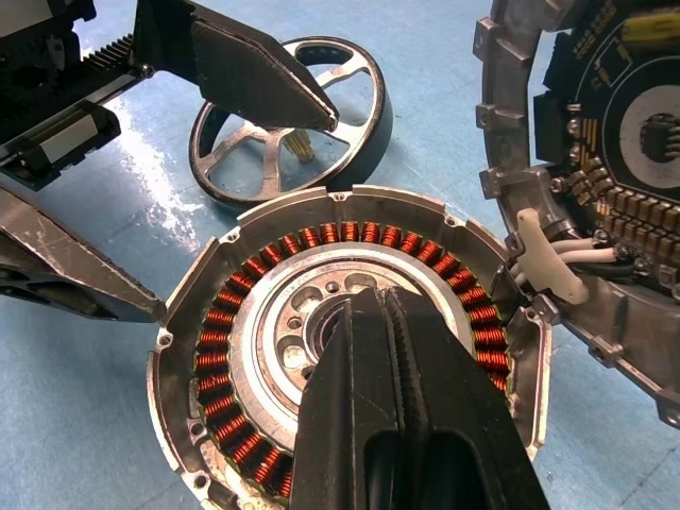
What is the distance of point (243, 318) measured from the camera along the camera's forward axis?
11.3cm

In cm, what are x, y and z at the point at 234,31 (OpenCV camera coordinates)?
(-3.0, -6.7, 12.3)

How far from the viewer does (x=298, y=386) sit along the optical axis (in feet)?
0.336

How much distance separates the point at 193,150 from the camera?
177 mm

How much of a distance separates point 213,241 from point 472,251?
74mm

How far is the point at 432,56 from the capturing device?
0.800 ft

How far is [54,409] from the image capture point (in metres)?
0.135

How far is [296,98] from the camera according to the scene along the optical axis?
0.127 meters

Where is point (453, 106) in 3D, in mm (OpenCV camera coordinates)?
(61, -77, 214)

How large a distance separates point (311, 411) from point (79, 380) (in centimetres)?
11.5

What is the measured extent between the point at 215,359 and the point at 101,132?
3.62 inches

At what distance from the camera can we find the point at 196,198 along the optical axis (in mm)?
189

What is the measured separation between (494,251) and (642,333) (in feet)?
0.143

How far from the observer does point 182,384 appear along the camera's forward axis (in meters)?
0.107

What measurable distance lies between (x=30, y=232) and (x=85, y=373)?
0.266 feet

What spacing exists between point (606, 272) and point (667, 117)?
0.030 meters

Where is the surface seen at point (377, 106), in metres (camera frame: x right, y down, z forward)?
(0.017, -0.057, 0.160)

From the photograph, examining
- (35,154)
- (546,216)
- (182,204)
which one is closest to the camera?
(546,216)

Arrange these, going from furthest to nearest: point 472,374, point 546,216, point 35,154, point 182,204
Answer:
point 182,204 > point 35,154 > point 546,216 > point 472,374

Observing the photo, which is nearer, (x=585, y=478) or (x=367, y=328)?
(x=367, y=328)

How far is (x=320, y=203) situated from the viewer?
0.132m

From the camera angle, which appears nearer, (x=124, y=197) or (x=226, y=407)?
(x=226, y=407)

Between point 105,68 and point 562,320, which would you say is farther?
point 105,68
